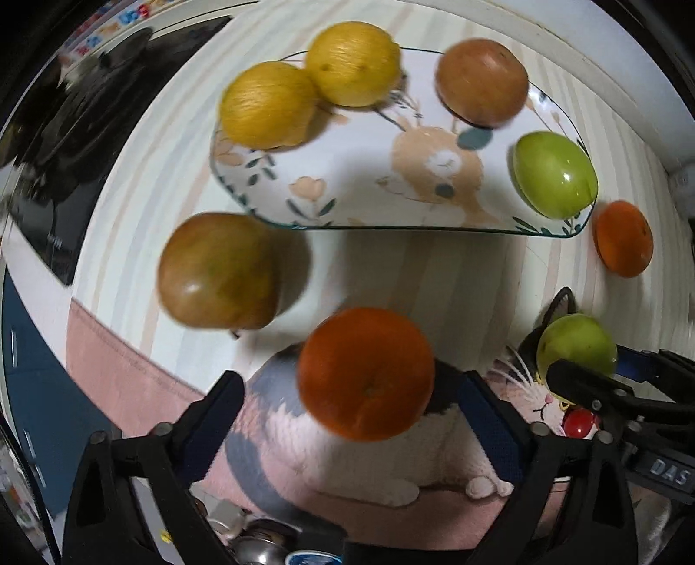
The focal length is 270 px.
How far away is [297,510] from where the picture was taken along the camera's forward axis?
0.14m

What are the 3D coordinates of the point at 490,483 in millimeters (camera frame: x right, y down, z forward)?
(104, 139, 140)

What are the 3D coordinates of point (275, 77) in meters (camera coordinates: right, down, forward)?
(-0.039, -0.114, 0.101)

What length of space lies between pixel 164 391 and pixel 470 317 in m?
0.22

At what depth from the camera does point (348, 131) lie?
153 millimetres

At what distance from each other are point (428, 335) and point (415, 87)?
18.3 cm

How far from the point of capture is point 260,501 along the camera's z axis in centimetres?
14.4

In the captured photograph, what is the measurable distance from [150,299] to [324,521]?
0.21 metres

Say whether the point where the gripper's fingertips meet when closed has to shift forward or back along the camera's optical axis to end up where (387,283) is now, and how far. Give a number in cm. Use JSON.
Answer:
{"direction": "forward", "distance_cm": 2.3}

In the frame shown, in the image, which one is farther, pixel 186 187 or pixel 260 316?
pixel 186 187

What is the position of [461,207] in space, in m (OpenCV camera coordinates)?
(0.066, -0.051, 0.141)

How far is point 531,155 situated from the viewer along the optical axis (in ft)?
0.36

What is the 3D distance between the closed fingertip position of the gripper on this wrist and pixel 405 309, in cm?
4.7

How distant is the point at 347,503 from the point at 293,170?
22.4 cm

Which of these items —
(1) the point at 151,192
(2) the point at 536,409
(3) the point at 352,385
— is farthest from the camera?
(1) the point at 151,192

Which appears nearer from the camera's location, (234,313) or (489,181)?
(234,313)

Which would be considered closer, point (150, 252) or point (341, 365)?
point (341, 365)

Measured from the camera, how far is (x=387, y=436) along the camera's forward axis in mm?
107

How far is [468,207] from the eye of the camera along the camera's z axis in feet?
0.46

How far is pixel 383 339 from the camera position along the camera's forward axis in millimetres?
107

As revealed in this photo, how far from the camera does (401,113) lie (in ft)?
0.50

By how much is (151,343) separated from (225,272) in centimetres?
12.1

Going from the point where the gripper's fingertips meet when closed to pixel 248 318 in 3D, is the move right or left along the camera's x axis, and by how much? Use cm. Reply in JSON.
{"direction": "left", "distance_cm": 4.4}

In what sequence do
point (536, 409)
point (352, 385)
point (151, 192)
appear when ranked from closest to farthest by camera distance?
point (352, 385) → point (536, 409) → point (151, 192)

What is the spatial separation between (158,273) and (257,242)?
0.164 ft

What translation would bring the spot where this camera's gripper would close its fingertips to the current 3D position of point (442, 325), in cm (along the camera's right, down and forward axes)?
(5.5, -1.7, 2.0)

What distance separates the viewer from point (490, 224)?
0.13m
